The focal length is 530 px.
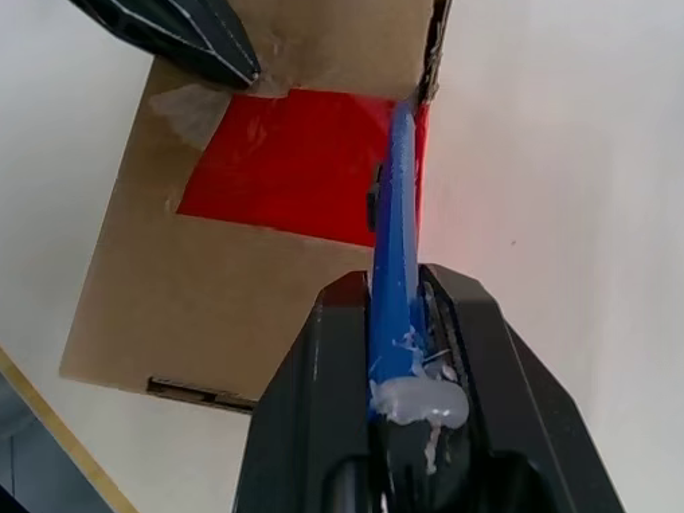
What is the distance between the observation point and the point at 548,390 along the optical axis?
6.5 centimetres

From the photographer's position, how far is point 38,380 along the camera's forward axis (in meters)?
0.22

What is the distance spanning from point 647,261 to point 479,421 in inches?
6.90

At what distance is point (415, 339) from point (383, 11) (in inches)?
5.11

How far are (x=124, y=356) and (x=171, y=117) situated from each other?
7.2 cm

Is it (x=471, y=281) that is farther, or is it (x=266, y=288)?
(x=266, y=288)

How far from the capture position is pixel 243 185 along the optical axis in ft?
0.51

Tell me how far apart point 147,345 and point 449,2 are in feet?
0.47

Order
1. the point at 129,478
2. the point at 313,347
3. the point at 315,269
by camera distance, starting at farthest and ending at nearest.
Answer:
the point at 129,478 > the point at 315,269 > the point at 313,347

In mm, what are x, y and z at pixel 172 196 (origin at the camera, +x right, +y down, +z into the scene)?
(-50, -18, 157)

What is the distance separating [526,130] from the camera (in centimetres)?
21.8

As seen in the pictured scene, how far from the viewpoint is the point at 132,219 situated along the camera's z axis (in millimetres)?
156

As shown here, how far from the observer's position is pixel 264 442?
61 millimetres

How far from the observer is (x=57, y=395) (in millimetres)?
213

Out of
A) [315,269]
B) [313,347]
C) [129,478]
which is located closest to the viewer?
[313,347]

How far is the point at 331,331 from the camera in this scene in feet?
0.23

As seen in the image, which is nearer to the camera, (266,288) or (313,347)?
(313,347)

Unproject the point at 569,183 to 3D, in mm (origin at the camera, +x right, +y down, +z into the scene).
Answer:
(93, -30, 211)

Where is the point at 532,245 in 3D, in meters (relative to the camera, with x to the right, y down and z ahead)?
(0.076, -0.005, 0.206)

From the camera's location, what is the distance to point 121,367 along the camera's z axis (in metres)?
0.14

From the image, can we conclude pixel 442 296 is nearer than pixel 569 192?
Yes

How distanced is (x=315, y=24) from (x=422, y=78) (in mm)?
39

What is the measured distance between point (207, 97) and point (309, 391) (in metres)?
0.13
